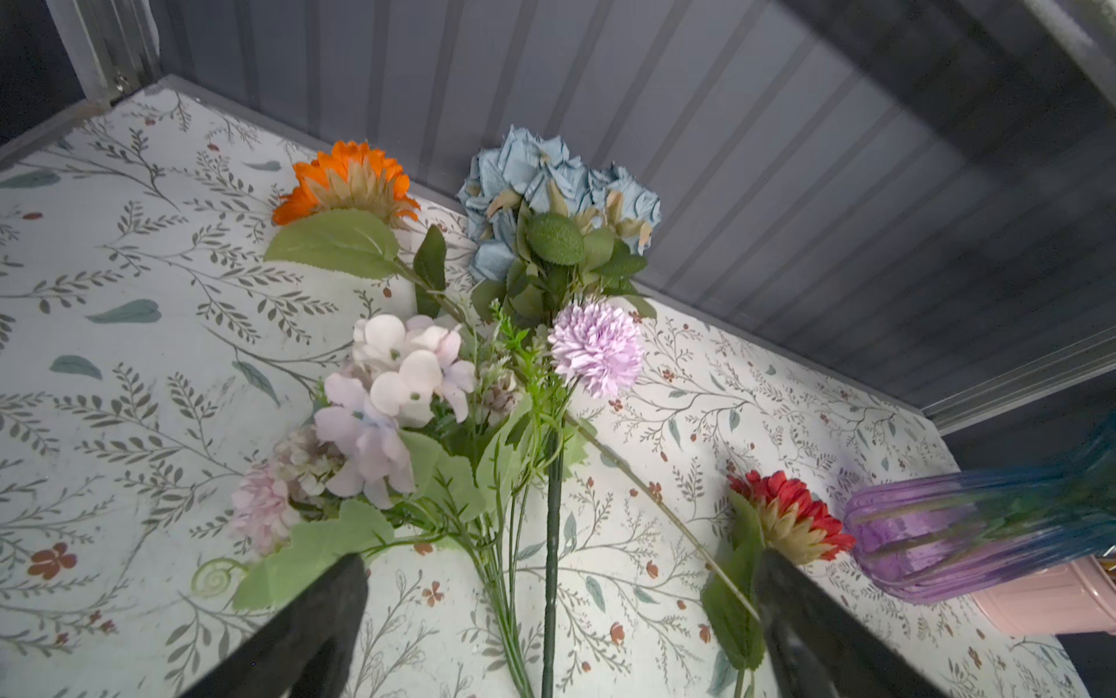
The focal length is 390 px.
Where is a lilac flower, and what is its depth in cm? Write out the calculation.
Location: (594, 335)
Opposite edges: (553, 354), (639, 346)
Apparent size = sqrt((639 - 553)**2 + (354 - 346)**2) = 86 px
Physical size ~ 5.3 cm
Depth = focal length * physical size / apparent size = 390 * 5.3 / 86 = 24.0 cm
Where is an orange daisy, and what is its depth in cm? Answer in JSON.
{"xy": [350, 178], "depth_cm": 29.4}
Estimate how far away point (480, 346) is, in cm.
22.8
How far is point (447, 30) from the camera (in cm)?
34.5
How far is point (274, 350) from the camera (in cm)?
27.0
